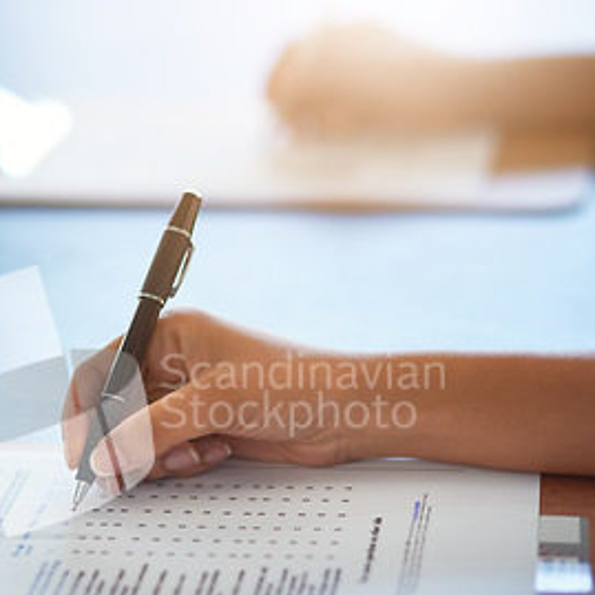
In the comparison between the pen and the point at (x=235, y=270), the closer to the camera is the pen.
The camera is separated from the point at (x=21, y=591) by 70.4 cm.
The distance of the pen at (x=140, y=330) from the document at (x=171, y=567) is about 11.1 cm.
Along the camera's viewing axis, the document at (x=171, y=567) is 71.3 cm out.
